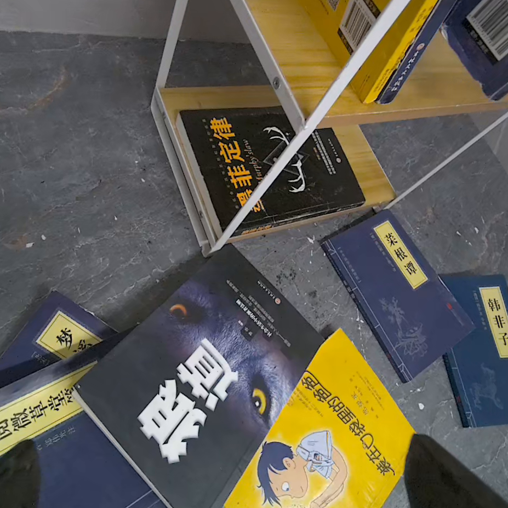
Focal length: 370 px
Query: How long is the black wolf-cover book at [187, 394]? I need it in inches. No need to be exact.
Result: around 8in
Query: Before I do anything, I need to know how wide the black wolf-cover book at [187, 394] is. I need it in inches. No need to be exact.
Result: It's about 6in across.
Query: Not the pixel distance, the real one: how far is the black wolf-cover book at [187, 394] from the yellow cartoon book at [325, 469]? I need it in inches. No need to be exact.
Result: Roughly 6in in a straight line.
